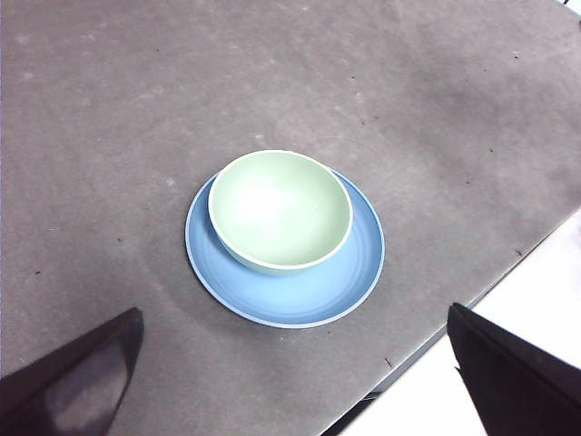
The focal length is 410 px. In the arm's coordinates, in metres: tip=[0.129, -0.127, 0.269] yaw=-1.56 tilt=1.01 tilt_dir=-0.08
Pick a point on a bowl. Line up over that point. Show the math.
Bowl: at (280, 209)
Spot straight below the gripper: below the image
Error right in the image ≈ 0.014 m
Error up in the image ≈ 0.226 m
Image right, in the arm's axes = (cos(yaw), sin(yaw)) = (cos(-1.56), sin(-1.56)) = (0.011, -1.000)
Image up, in the arm's axes = (-sin(yaw), cos(yaw)) = (1.000, 0.011)
Move = error right × image right + error up × image up = 0.014 × (0.011, -1.000) + 0.226 × (1.000, 0.011) = (0.226, -0.012) m
New position = tip + move = (0.129, -0.127) + (0.226, -0.012) = (0.355, -0.139) m
Length of the move = √(0.226² + (-0.012)²) = 0.226 m
Lined up already (within 0.02 m)? 0.226 ≥ 0.02, so no
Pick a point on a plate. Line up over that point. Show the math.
Plate: at (354, 273)
Spot straight below the gripper: below the image
Error right in the image ≈ 0.092 m
Error up in the image ≈ 0.154 m
Image right, in the arm's axes = (cos(yaw), sin(yaw)) = (cos(-1.56), sin(-1.56)) = (0.011, -1.000)
Image up, in the arm's axes = (-sin(yaw), cos(yaw)) = (1.000, 0.011)
Move = error right × image right + error up × image up = 0.092 × (0.011, -1.000) + 0.154 × (1.000, 0.011) = (0.155, -0.090) m
New position = tip + move = (0.129, -0.127) + (0.155, -0.090) = (0.284, -0.217) m
Length of the move = √(0.155² + (-0.090)²) = 0.179 m
Lined up already (within 0.02 m)? 0.179 ≥ 0.02, so no
